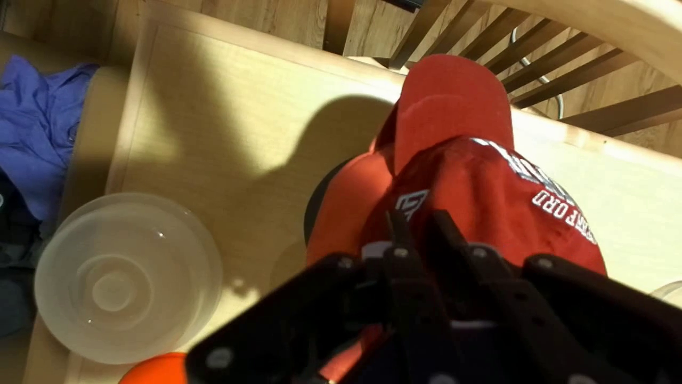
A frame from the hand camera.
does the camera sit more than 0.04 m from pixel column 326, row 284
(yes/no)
Yes
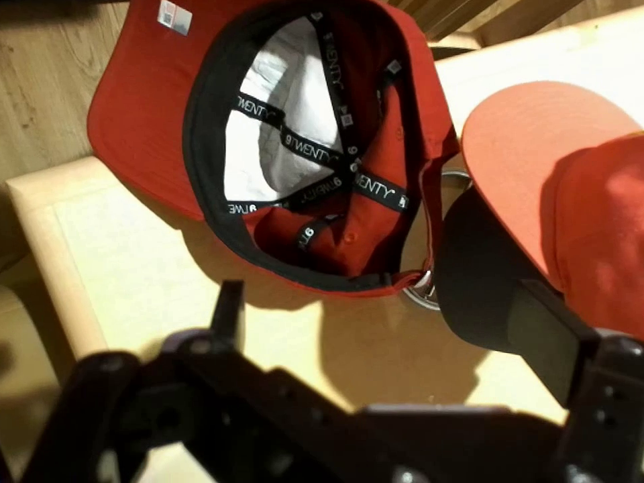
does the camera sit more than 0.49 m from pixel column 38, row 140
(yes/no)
Yes
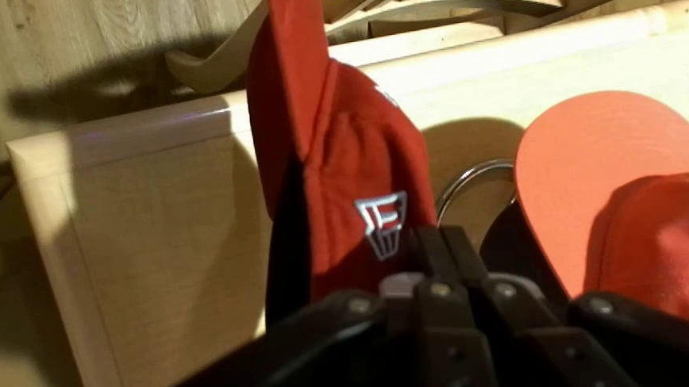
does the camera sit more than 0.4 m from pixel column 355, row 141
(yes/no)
No
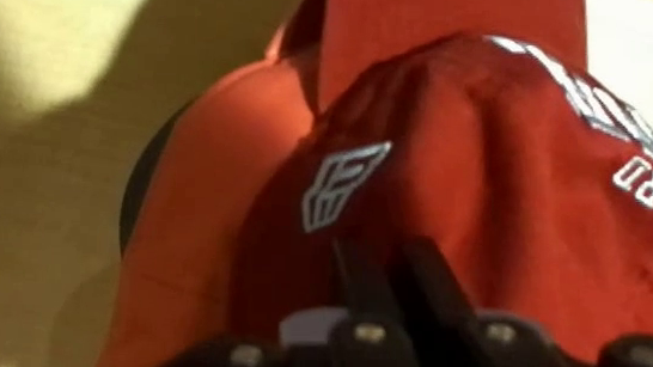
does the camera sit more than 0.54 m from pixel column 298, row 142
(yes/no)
No
